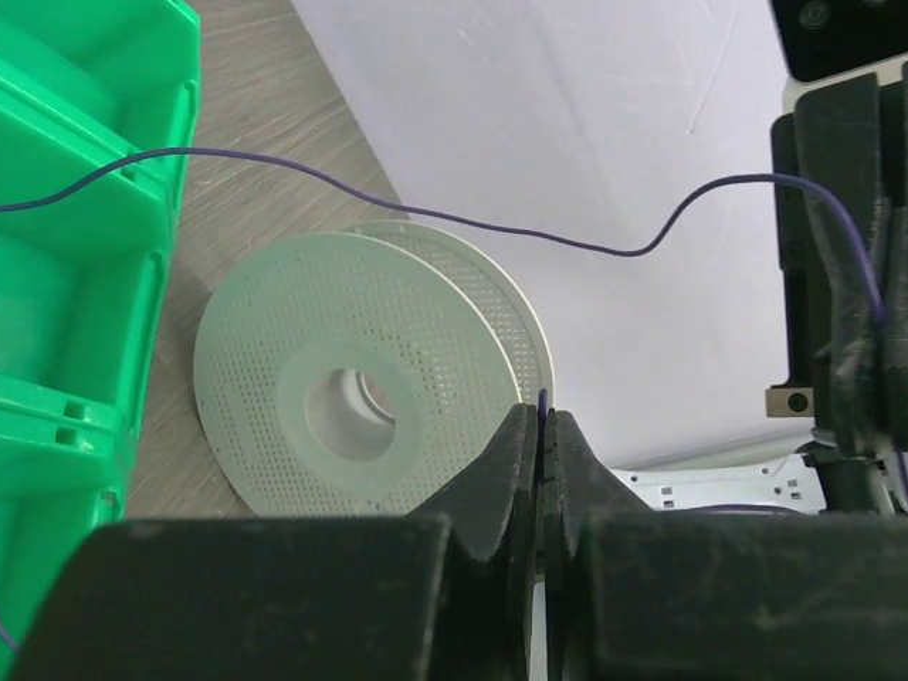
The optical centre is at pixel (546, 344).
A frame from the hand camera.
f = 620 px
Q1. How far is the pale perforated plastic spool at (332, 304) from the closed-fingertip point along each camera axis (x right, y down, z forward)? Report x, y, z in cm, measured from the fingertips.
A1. (-10.7, -3.8, 16.3)

